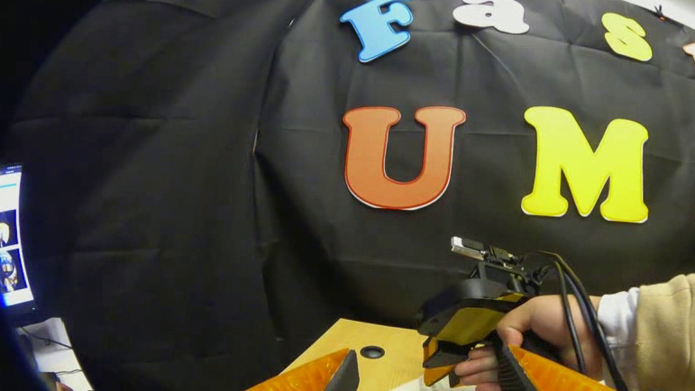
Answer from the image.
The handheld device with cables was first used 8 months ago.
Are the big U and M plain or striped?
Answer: Plain
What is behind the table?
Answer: A black cloth-like backdrop with colourful letters on it hangs behind the table.
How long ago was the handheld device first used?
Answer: It was first used 8 months ago.
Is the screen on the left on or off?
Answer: The screen on the left is on.
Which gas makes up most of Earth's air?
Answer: Nitrogen
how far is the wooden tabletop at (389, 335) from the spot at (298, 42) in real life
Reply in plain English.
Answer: I'd say 101.0cm.
